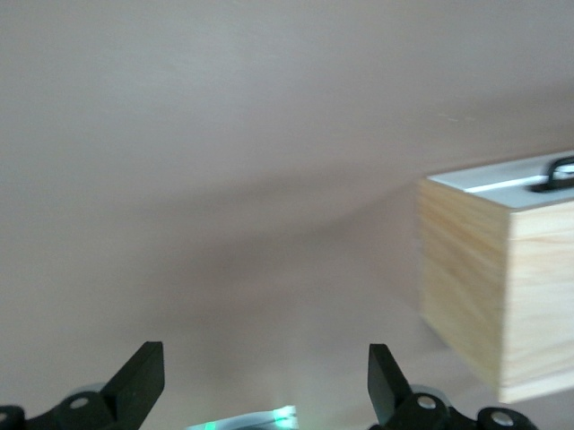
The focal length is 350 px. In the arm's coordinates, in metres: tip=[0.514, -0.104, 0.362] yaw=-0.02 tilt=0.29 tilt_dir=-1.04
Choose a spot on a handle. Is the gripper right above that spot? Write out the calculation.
Handle: pixel (552, 184)
Where the gripper would land: (244, 182)
Gap right in the image ≈ 0.355 m
Gap up in the image ≈ 0.014 m
Image right, in the arm's axes = (cos(yaw), sin(yaw)) = (cos(-0.02), sin(-0.02)) = (1.000, -0.020)
Image up, in the arm's axes = (-sin(yaw), cos(yaw)) = (0.020, 1.000)
Move = gap right × image right + gap up × image up = 0.355 × (1.000, -0.020) + 0.014 × (0.020, 1.000) = (0.355, 0.007) m
Target = tip + move = (0.514, -0.104) + (0.355, 0.007) = (0.869, -0.097) m
Length of the move = √(0.355² + 0.007²) = 0.355 m
Lined up (within 0.02 m)? 0.355 ≥ 0.02, so no
